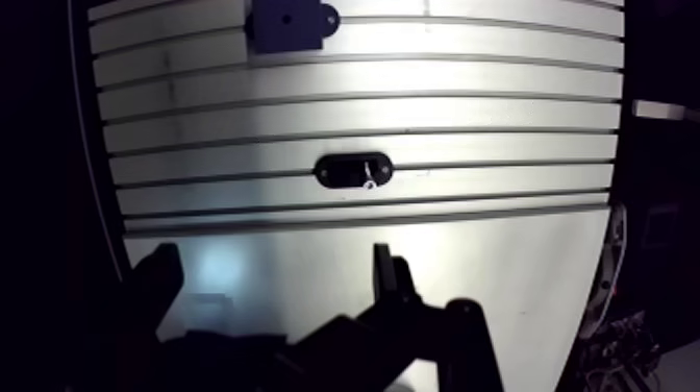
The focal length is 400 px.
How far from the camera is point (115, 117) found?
495 millimetres

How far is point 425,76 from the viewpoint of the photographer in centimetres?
49.5

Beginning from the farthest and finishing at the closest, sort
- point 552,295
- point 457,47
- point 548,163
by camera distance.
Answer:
point 552,295
point 548,163
point 457,47

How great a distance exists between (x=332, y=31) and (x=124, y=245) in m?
0.448

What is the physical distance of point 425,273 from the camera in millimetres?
597

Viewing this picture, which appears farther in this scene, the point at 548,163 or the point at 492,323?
the point at 492,323

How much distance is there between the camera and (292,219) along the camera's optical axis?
1.864ft

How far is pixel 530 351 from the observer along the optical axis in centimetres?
67.7

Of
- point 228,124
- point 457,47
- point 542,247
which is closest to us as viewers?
point 457,47

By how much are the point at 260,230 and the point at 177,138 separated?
0.178 meters

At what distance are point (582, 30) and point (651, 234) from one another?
1.886m

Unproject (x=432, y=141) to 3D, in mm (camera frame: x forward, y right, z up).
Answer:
(529, 118, 89)

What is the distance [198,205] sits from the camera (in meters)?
0.553

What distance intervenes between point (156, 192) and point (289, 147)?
21.1cm

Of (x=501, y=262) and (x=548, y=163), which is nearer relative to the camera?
(x=548, y=163)

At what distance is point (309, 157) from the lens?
533 millimetres

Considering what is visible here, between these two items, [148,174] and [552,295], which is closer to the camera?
[148,174]

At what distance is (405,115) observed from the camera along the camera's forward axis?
1.687 feet

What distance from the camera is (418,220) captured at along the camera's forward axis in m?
0.566

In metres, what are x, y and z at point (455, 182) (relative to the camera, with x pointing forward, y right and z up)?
(0.553, 0.156, 0.034)

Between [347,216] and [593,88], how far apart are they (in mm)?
424

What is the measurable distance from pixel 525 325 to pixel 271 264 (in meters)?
0.459

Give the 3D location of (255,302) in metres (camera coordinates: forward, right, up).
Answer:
(0.610, -0.143, -0.152)
